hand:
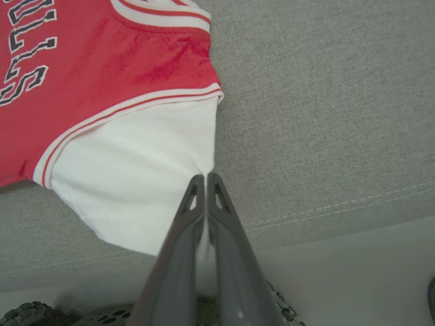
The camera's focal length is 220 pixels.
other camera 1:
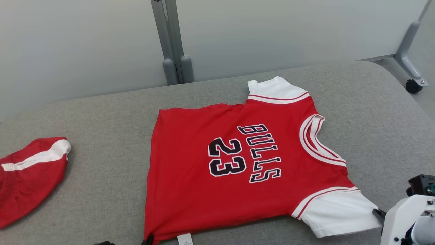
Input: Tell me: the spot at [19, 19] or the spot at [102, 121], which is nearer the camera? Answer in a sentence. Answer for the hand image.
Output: Of the spot at [19, 19] and the spot at [102, 121], the lower depth value goes to the spot at [102, 121].
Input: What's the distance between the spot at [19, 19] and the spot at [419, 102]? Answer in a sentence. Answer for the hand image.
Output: The direct distance between the spot at [19, 19] and the spot at [419, 102] works out to 342 mm.
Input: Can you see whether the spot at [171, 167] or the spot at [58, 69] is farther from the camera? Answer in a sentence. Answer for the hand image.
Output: For the spot at [171, 167] versus the spot at [58, 69], the deeper object is the spot at [58, 69].
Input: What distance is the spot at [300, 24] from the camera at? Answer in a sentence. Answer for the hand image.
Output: In camera coordinates, the spot at [300, 24] has a depth of 181 mm.
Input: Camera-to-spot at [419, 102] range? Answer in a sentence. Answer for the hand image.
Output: Relative to the camera, the spot at [419, 102] sits at a depth of 171 mm.
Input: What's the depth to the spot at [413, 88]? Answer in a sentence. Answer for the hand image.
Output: The image puts the spot at [413, 88] at a depth of 172 mm.
